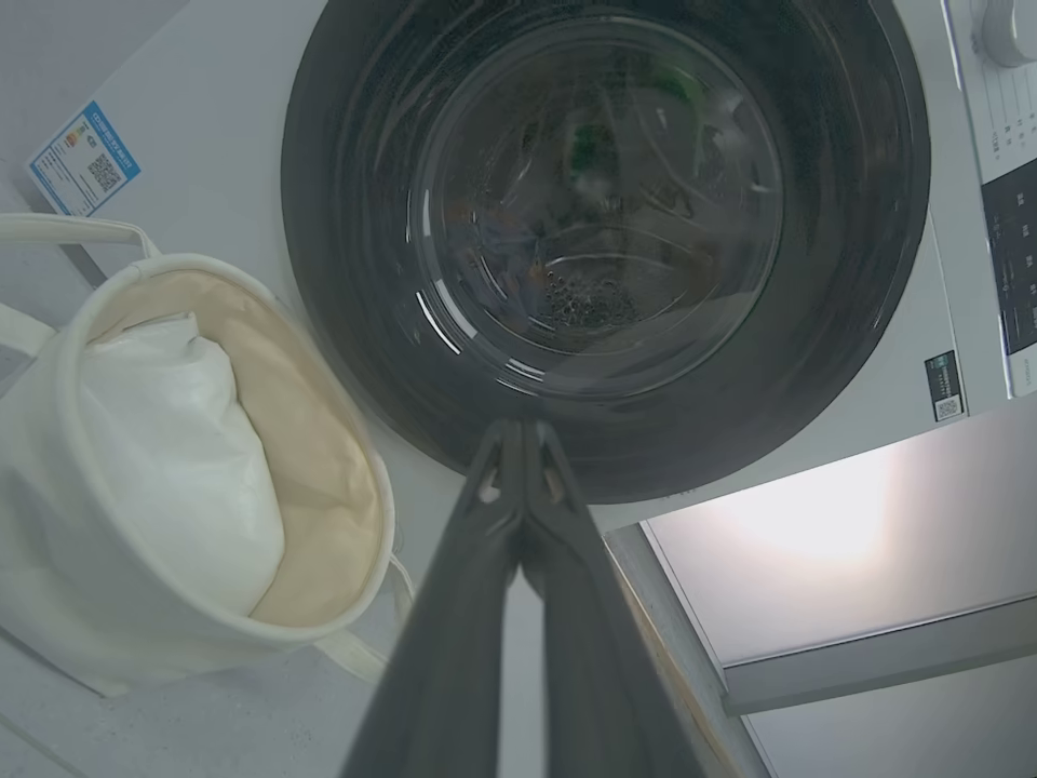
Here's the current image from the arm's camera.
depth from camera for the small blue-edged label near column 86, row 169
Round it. The camera is 48 centimeters from the small blue-edged label near column 86, row 169.
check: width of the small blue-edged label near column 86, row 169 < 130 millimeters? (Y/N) Y
